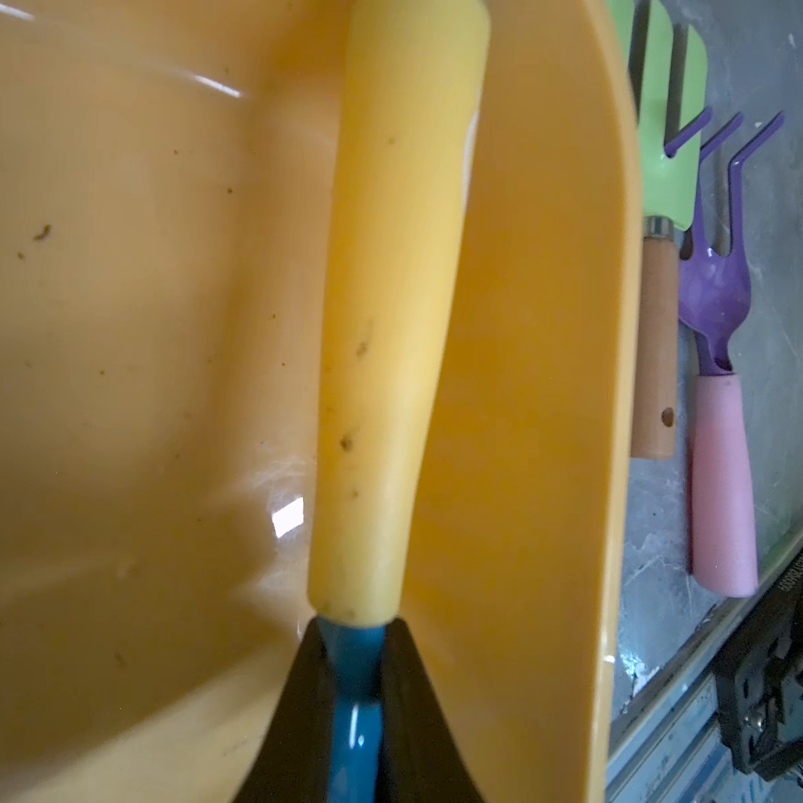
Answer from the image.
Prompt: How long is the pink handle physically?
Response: 4.0 inches.

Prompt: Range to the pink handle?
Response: 8.6 inches.

